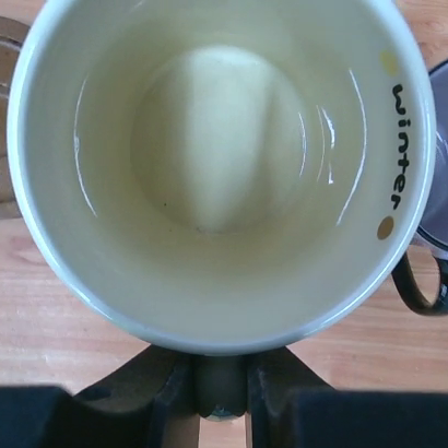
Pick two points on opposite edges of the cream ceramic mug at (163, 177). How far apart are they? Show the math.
Physical size ≈ 7.8 cm
Opposite edges: (13, 177), (431, 177)
Apparent size = 431 - 13 = 418 px
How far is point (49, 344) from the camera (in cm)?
25.8
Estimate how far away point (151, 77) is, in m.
0.124
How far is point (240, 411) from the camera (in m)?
0.105
